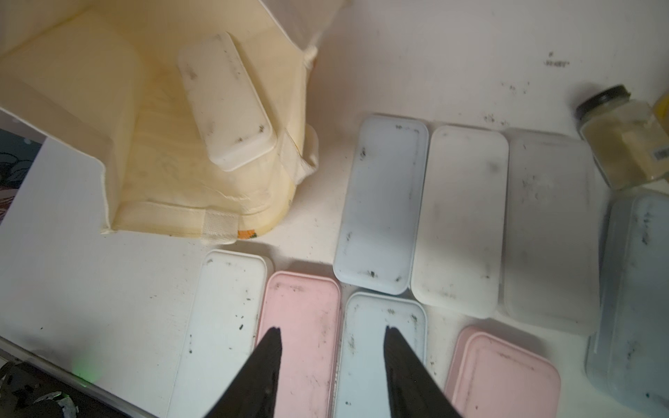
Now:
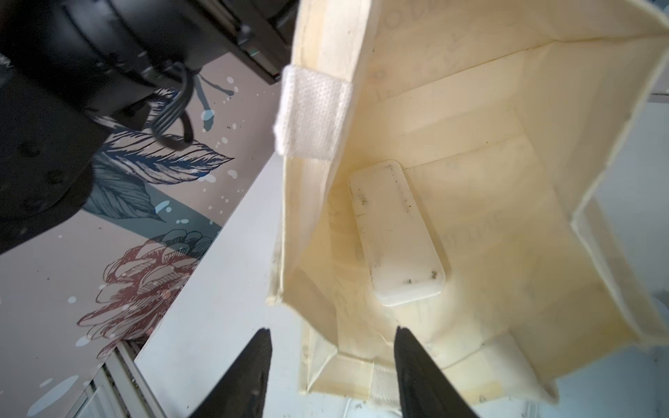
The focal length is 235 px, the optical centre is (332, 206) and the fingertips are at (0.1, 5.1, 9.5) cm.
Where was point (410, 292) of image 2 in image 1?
[242, 149]
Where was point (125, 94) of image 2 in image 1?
out of view
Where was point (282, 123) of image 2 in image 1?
out of view
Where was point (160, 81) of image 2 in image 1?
out of view
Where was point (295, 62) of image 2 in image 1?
out of view
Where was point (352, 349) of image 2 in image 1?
[178, 200]
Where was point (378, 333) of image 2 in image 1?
[216, 190]
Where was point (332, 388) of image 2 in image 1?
[151, 229]
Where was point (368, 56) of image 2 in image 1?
out of view
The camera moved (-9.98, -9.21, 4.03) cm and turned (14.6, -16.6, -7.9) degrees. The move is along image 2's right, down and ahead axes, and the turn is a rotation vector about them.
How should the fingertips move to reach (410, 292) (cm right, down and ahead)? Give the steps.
In image 1: (242, 149)
Lens distortion: small, but non-square pixels can throw off triangulation
Depth by eye ≈ 27.6 cm
Right of the camera ≈ 9.2 cm
Down from the camera ≈ 9.4 cm
Offset = (right, down, depth) - fingertips = (9.2, 9.4, 27.6) - (0.1, 5.1, 9.5) = (9.1, 4.3, 18.1) cm
If I closed now, would that point be between the fingertips? no
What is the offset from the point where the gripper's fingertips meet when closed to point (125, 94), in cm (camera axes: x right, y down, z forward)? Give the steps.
In image 1: out of view, so can't triangulate
Depth by eye ≈ 13.3 cm
Right of the camera ≈ -11.7 cm
Down from the camera ≈ -6.0 cm
Offset = (right, down, depth) - fingertips = (-11.7, -6.0, 13.3) - (0.1, 5.1, 9.5) = (-11.8, -11.1, 3.8) cm
If I closed now, would that point be between the fingertips? no
